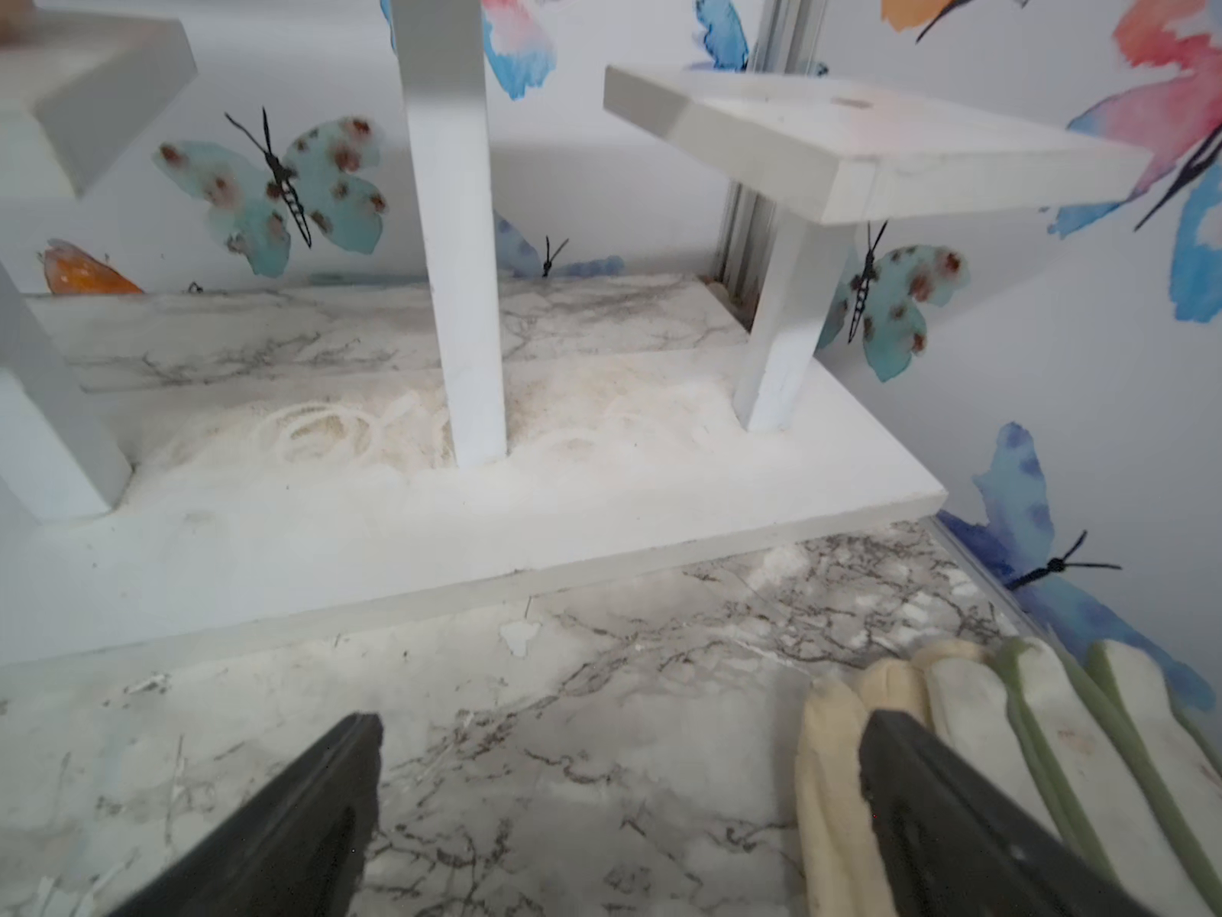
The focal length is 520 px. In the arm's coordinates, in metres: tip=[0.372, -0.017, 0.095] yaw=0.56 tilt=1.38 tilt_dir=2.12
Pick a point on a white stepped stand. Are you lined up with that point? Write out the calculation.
White stepped stand: at (848, 150)
Where the gripper would land, going straight down: (584, 898)
Gap right in the image ≈ 0.051 m
Gap up in the image ≈ 0.102 m
Image right, in the arm's axes = (cos(yaw), sin(yaw)) = (cos(0.56), sin(0.56)) = (0.847, 0.531)
Image up, in the arm's axes = (-sin(yaw), cos(yaw)) = (-0.531, 0.847)
Move = gap right * image right + gap up * image up = 0.051 * (0.847, 0.531) + 0.102 * (-0.531, 0.847) = (-0.011, 0.113) m
New position = tip + move = (0.372, -0.017) + (-0.011, 0.113) = (0.361, 0.096) m
Length of the move = sqrt((-0.011)^2 + 0.113^2) = 0.114 m
Lined up (within 0.02 m)? 0.114 >= 0.02, so no
